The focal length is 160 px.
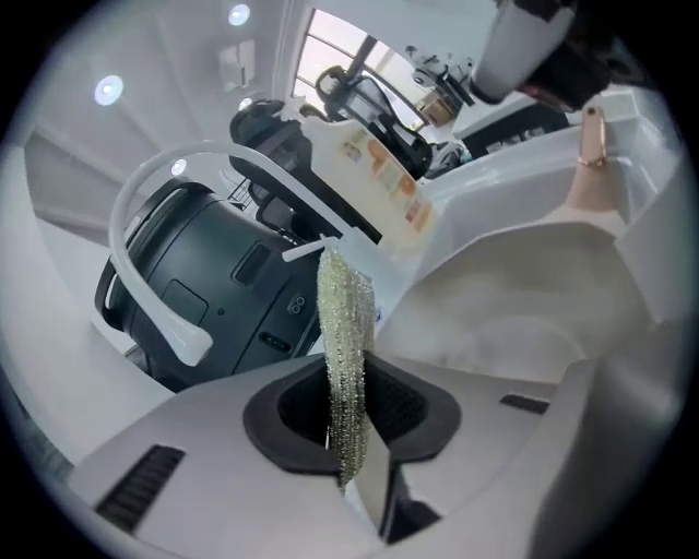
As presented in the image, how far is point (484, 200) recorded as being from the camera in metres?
0.210

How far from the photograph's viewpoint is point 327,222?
0.752 ft

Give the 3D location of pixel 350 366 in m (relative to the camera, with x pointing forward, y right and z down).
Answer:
(0.084, 0.002, 0.051)

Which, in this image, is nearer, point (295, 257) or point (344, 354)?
point (344, 354)

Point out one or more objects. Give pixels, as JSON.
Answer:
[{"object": "scrubber", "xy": [343, 318]}]

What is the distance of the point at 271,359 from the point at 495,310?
0.480 meters

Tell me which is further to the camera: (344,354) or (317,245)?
(317,245)

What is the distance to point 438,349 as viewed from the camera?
0.670 feet

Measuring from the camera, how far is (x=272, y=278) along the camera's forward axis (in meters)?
0.409

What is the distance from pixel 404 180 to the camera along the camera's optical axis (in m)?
0.234

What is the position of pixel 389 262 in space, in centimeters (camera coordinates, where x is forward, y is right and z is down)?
(24.6, 6.4, -1.8)

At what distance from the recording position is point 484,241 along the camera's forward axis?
162 mm

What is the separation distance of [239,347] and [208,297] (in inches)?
5.79

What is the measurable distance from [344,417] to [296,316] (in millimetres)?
371

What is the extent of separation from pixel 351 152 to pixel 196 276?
42.8 centimetres

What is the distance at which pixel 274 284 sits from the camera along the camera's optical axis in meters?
0.410

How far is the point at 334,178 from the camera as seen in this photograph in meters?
0.217
